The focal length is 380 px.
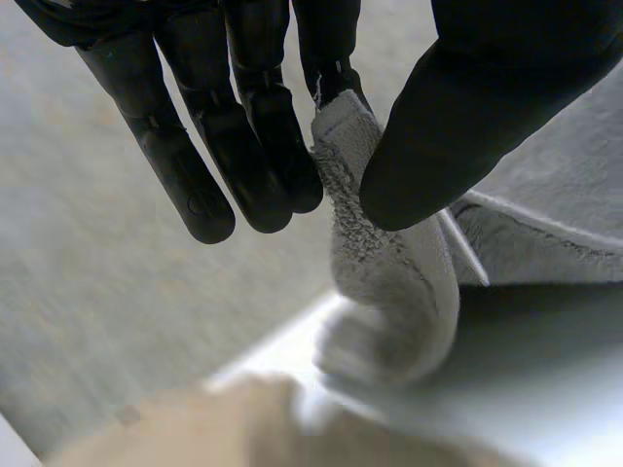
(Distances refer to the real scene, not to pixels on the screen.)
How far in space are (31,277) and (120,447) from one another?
36.9cm

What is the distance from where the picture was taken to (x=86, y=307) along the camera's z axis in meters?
0.53

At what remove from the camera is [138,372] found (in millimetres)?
549

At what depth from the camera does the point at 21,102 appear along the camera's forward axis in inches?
20.27

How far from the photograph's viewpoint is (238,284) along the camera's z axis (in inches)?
23.16

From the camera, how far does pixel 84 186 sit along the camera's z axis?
533 mm

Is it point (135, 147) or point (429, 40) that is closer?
point (135, 147)

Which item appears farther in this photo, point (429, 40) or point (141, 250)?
point (429, 40)

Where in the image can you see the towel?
(384, 253)

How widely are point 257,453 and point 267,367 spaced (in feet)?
0.95

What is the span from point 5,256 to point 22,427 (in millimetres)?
231

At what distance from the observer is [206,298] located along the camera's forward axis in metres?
0.58

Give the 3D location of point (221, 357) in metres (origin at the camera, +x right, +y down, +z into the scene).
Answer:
(-0.138, 0.184, 0.580)

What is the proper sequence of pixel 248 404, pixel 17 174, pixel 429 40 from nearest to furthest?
pixel 248 404
pixel 17 174
pixel 429 40

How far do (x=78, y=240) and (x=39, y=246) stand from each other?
0.05 m

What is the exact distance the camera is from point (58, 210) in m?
0.52

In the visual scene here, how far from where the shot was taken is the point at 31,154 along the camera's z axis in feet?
1.70

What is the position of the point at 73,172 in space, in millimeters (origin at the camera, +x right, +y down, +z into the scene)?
(-334, -90, 530)
